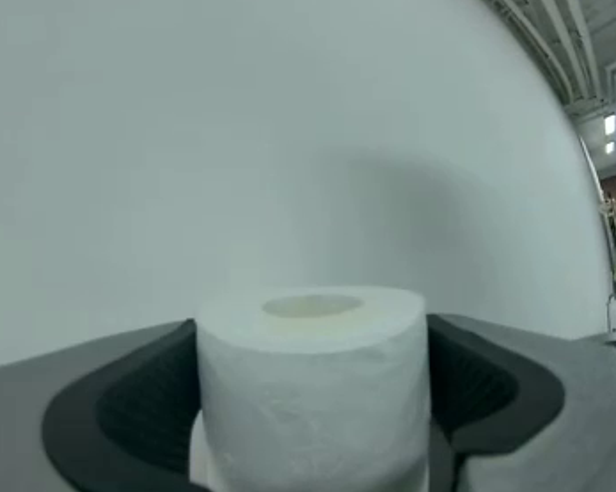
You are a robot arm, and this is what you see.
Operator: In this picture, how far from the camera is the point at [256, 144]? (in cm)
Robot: About 17.0 centimeters
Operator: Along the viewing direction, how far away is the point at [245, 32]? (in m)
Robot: About 0.170 meters
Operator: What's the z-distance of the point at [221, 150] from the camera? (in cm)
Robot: About 15.9 centimeters
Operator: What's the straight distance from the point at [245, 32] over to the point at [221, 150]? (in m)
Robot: About 0.110 meters
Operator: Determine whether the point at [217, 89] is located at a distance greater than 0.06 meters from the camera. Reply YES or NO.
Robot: YES
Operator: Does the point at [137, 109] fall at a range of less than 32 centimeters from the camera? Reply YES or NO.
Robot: YES
